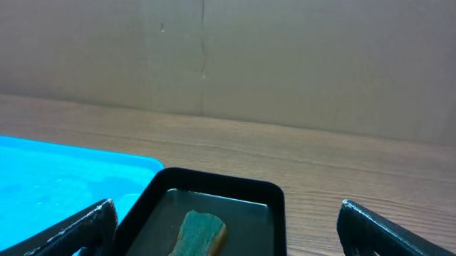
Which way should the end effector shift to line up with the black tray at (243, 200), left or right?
right
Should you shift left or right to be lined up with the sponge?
left
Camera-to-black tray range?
approximately 13.8 in
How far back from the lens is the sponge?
approximately 10.3 in
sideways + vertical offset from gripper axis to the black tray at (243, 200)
right 1.0 in and down 6.9 in
